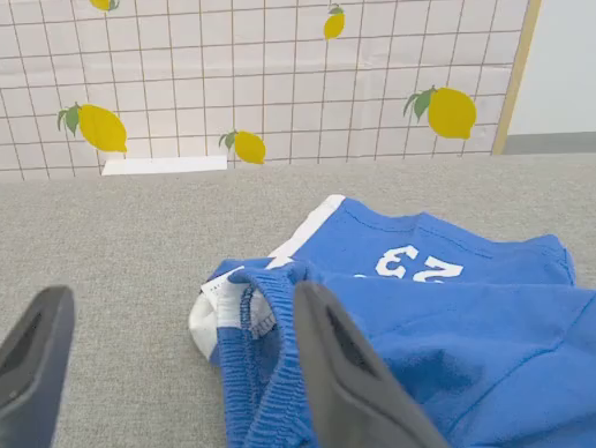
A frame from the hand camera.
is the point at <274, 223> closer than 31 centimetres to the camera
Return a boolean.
False

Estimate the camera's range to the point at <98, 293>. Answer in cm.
~32.1 centimetres.

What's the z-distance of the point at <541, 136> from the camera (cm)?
~127.6 centimetres.

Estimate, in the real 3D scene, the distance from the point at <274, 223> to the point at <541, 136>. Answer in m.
~1.023 metres.

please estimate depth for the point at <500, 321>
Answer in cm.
~27.6 centimetres.

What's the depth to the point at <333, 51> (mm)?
~927 millimetres.

